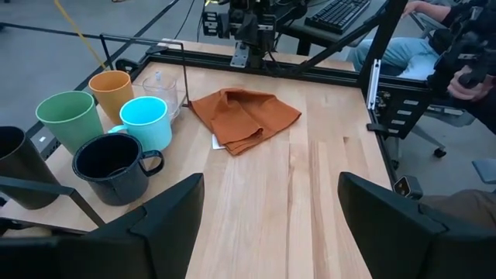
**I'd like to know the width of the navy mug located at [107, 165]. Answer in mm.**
Around 122mm, I'd say.

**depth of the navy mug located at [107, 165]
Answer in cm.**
45.1cm from the camera.

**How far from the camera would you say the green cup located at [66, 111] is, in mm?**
Maybe 453mm.

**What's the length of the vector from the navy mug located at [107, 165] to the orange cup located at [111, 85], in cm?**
~19.2cm

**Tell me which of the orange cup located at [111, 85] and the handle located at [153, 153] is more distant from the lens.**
The orange cup sits farther back.

